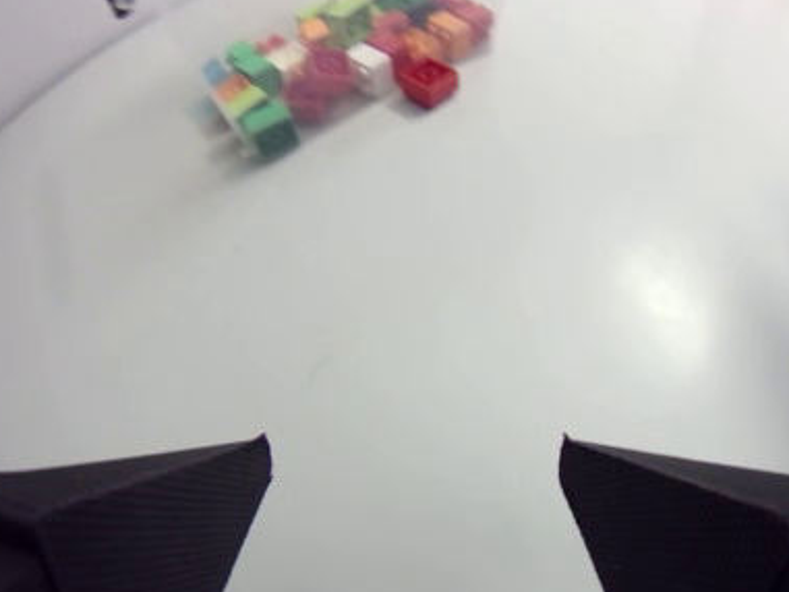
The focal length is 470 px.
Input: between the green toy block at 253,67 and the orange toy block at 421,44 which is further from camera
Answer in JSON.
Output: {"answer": "orange toy block"}
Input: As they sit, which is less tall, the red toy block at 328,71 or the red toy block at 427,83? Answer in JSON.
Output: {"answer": "red toy block at 427,83"}
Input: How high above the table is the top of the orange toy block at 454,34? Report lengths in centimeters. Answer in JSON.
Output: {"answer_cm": 4.9}
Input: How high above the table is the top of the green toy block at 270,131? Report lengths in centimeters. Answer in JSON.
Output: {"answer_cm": 4.2}
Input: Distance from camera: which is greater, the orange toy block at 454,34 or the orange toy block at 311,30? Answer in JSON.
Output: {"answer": "orange toy block at 454,34"}
